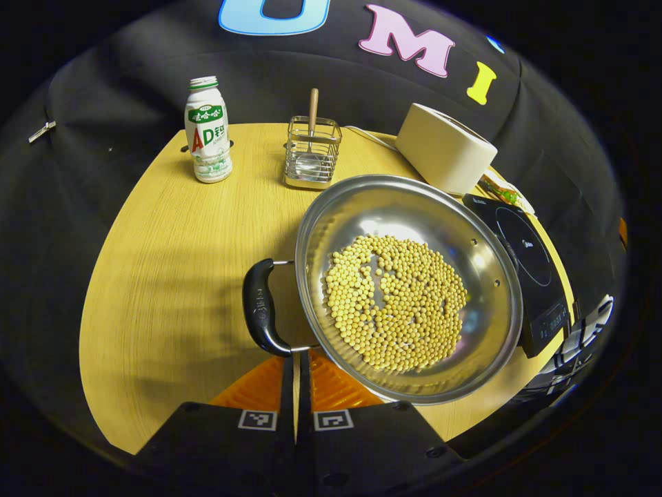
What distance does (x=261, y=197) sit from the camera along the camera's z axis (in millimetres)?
302

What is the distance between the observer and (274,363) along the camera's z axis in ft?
0.358

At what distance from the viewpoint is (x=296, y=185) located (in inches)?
12.72

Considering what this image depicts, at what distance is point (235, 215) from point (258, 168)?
0.444 feet

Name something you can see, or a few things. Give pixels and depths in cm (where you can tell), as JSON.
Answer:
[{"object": "white toaster", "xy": [445, 149], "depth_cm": 35.8}, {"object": "white bottle", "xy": [208, 131], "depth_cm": 22.7}, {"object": "wooden desk", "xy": [165, 276], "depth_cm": 19.1}, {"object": "wire holder", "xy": [312, 154]}, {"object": "black induction cooktop", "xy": [527, 258]}, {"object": "steel pot", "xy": [407, 286], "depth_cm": 25.7}]

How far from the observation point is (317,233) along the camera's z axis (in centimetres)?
22.5

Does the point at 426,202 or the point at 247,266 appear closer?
the point at 247,266

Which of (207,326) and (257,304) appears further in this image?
(207,326)

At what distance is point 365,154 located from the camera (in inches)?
18.09

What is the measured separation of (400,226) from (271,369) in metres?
0.264

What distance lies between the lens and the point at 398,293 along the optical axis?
0.818ft

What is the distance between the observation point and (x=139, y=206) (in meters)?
0.235

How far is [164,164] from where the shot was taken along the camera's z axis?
1.015ft

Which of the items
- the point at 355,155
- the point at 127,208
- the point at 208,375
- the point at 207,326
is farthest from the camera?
the point at 355,155

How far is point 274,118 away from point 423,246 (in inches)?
21.85

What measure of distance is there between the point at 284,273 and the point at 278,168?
0.757 ft

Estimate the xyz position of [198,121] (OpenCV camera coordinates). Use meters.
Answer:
(-0.166, -0.196, 0.207)

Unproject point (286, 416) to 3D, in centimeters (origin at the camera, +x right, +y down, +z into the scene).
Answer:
(-1.4, 7.6, 6.3)
